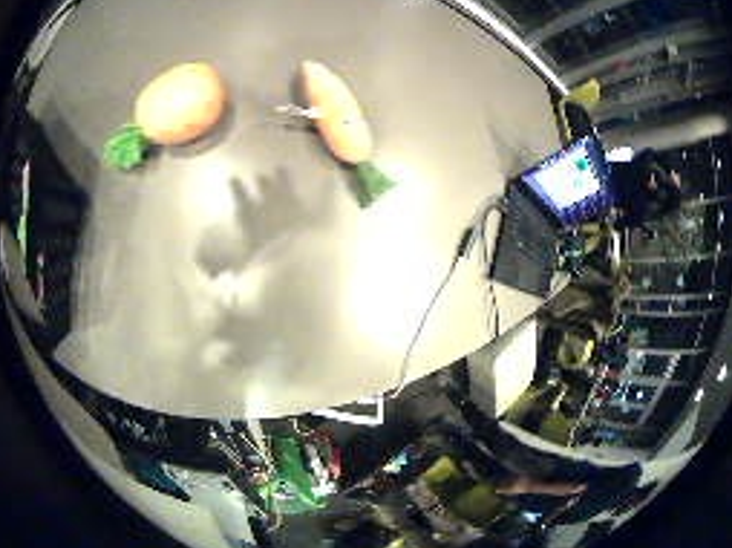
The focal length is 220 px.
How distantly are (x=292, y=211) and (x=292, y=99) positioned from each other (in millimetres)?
165

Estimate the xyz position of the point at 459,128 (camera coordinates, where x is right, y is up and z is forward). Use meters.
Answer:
(0.198, 0.294, 0.353)

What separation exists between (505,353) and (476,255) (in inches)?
43.23

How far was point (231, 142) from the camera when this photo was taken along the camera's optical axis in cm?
21.8

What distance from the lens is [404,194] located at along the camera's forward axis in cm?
32.9

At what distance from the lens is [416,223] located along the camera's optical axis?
1.138ft

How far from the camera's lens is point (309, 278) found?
0.295m

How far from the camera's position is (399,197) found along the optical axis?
326 mm

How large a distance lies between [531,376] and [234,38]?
226.1 cm

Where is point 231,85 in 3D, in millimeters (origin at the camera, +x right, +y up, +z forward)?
(-200, 240, 193)

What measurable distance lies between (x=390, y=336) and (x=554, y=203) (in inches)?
22.48

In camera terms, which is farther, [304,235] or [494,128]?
[494,128]

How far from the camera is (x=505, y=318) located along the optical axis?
19.83 inches

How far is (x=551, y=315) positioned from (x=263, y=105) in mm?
2073

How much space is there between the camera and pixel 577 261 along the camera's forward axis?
0.583 m

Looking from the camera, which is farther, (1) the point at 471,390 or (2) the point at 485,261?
(1) the point at 471,390

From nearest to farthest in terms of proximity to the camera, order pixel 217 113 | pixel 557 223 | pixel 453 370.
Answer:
pixel 217 113 < pixel 557 223 < pixel 453 370

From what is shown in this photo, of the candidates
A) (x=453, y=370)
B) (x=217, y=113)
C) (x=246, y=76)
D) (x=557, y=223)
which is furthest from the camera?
(x=453, y=370)

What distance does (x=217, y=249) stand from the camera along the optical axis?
0.796 ft

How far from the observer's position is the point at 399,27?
253mm

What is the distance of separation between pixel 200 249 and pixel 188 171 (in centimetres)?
9.9

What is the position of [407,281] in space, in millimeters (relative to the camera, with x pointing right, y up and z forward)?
(68, -13, 359)

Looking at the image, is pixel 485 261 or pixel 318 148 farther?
pixel 485 261
